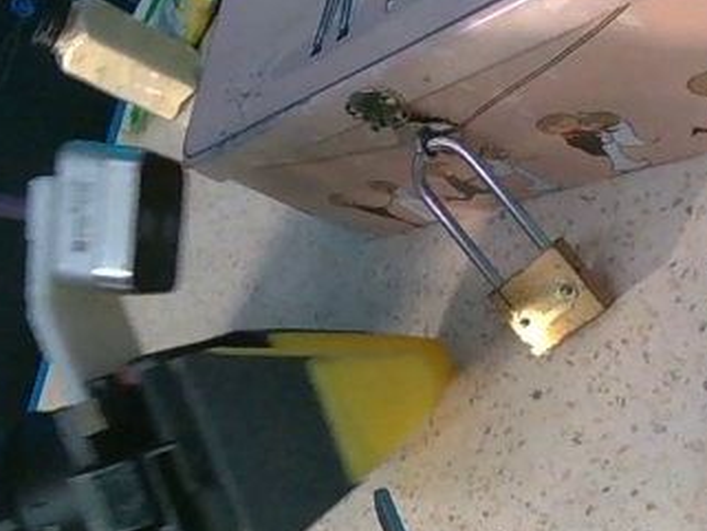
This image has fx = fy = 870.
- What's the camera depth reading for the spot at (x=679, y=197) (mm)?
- 248 mm
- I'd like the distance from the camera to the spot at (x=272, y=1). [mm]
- 325 mm
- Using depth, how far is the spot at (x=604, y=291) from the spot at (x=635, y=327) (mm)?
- 19 mm
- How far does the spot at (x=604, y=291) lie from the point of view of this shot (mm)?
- 259 mm
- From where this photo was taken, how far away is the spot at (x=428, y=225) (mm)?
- 350 mm
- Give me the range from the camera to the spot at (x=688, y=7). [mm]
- 185 mm
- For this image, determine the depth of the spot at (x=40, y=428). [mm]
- 268 mm
